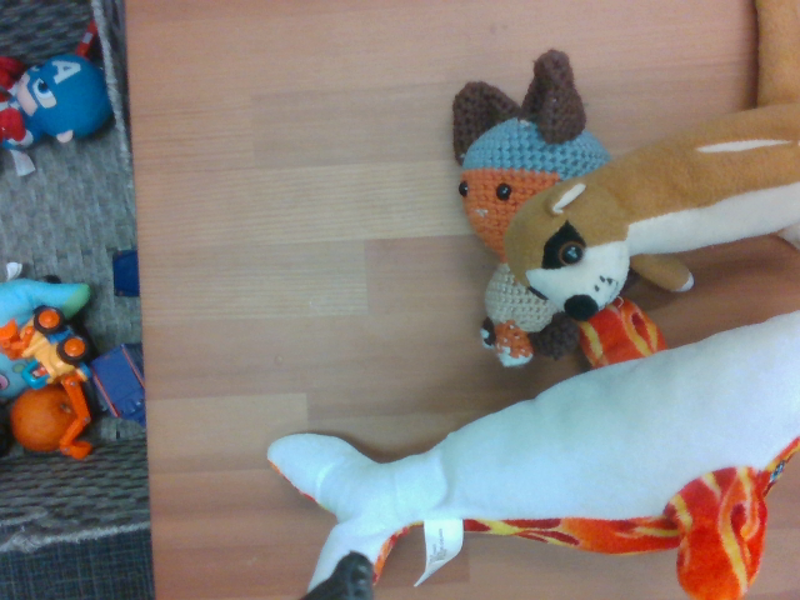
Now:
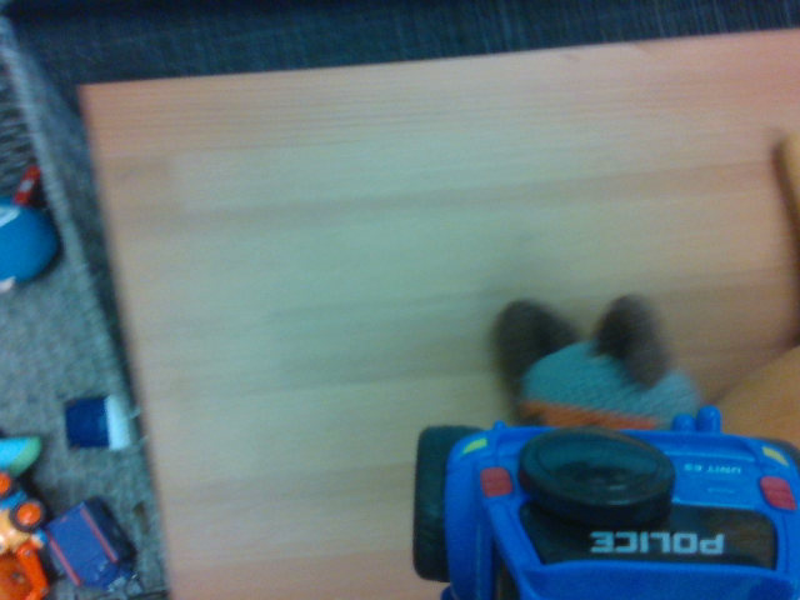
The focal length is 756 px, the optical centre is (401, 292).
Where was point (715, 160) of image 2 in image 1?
out of view
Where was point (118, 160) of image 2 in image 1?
out of view
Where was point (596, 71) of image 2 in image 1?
out of view
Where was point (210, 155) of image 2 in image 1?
out of view
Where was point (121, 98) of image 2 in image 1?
out of view
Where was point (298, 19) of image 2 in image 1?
out of view
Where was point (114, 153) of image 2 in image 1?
out of view
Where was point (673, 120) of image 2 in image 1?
out of view
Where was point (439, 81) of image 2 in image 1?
out of view
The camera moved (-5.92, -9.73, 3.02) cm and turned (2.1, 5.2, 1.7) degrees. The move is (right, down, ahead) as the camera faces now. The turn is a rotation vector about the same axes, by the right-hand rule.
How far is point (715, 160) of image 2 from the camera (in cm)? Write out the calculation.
Same point in image 1: out of view, so can't triangulate
Depth by eye ≈ 38.9 cm
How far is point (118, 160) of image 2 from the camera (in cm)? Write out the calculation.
Same point in image 1: out of view, so can't triangulate
Depth by eye ≈ 37.1 cm
